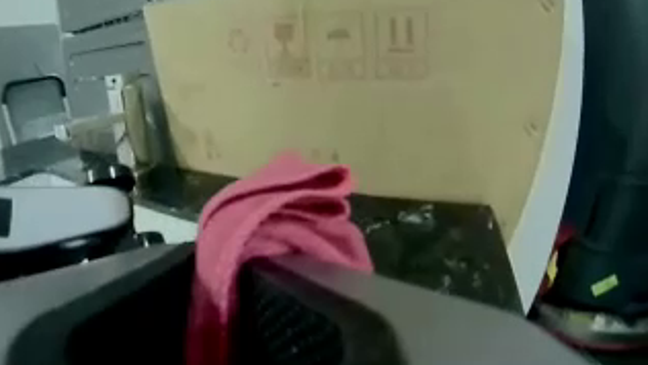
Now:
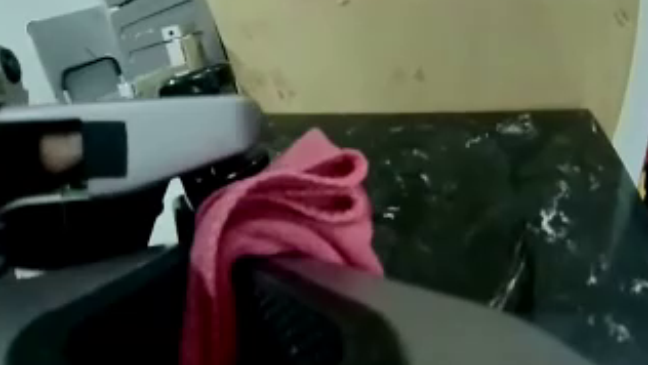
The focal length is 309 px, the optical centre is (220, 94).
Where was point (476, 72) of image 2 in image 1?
[386, 162]
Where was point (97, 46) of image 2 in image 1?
[46, 64]
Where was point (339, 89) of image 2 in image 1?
[262, 159]
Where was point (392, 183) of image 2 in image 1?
hidden
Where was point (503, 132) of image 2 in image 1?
[404, 220]
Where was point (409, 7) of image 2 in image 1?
[331, 97]
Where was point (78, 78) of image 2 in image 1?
[21, 94]
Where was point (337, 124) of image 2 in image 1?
hidden
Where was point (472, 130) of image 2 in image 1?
[375, 215]
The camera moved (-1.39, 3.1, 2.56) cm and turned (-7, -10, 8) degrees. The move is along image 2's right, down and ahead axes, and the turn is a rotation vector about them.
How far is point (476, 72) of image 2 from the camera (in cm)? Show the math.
Same point in image 1: (386, 162)
Lens distortion: too large to triangulate
Estimated depth ≈ 26.2 cm
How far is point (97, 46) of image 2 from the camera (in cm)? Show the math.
Same point in image 1: (46, 64)
Lens distortion: too large to triangulate
Estimated depth ≈ 234.4 cm
